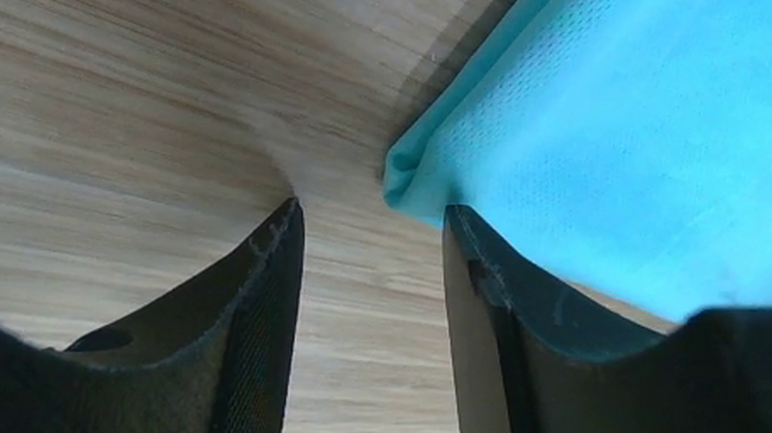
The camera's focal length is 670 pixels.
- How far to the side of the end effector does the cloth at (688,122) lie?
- right by 8.4 cm
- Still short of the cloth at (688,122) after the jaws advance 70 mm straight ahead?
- no
